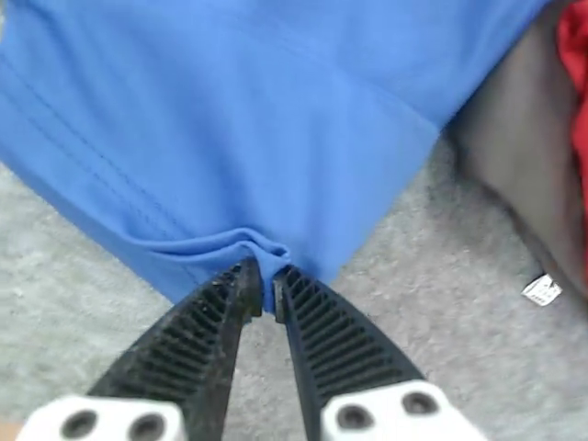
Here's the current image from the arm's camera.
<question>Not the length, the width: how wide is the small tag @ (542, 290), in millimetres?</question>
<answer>14mm.</answer>
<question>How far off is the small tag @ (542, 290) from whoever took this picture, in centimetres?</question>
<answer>19.7cm.</answer>
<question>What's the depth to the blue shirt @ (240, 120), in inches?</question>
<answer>5.4in.</answer>
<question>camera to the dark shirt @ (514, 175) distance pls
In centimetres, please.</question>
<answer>14.4cm.</answer>
